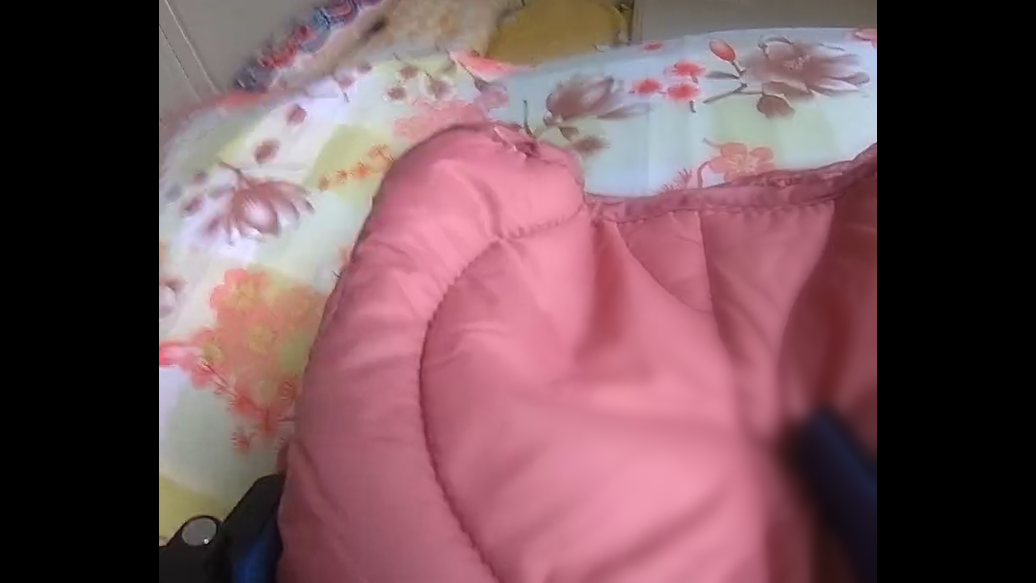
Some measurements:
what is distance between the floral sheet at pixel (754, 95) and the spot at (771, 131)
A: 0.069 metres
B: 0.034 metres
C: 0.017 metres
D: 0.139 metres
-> B
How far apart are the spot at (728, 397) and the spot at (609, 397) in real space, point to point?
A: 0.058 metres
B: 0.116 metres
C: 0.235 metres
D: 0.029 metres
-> D
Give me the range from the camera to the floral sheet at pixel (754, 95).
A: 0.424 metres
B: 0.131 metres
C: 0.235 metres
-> C
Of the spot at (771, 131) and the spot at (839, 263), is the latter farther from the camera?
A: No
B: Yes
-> A
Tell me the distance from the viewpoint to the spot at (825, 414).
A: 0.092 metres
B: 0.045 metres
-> A
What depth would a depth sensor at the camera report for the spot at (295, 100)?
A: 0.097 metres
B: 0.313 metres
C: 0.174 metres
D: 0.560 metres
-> B
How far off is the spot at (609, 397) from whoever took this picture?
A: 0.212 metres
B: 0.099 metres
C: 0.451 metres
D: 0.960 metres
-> B
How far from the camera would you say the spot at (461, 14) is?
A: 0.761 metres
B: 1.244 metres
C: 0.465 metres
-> A
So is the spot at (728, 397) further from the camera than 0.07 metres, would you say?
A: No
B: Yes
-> B
